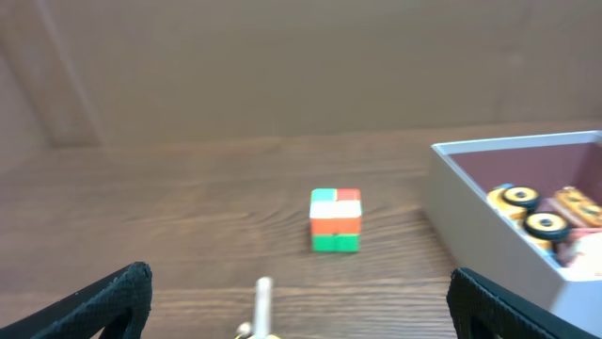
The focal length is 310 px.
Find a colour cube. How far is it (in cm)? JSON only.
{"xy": [335, 207], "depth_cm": 31.6}
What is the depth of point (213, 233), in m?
0.371
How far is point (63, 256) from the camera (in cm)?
35.3
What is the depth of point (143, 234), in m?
0.378
